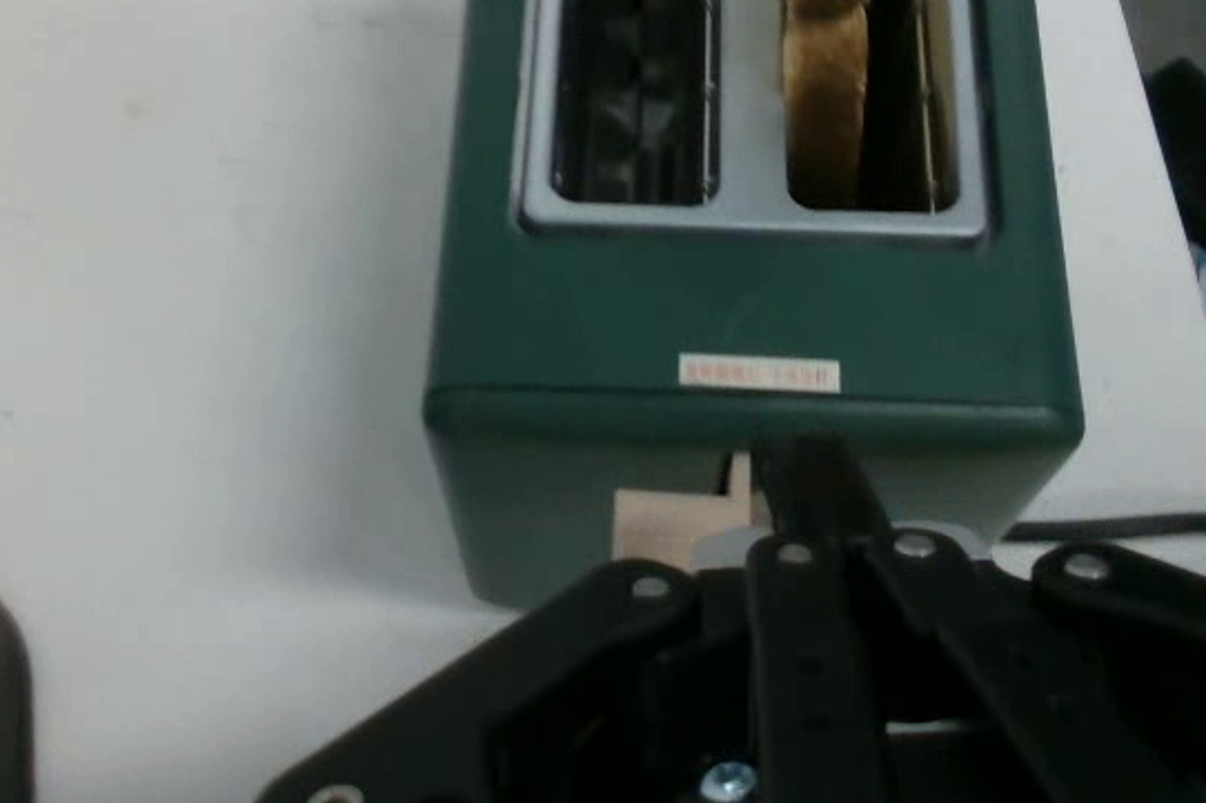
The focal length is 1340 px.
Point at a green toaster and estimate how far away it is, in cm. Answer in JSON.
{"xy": [650, 312], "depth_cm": 25.8}
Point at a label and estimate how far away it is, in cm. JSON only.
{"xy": [699, 370], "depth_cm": 25.3}
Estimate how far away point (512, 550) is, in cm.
32.6
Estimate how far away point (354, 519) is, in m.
0.404
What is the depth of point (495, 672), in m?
0.129
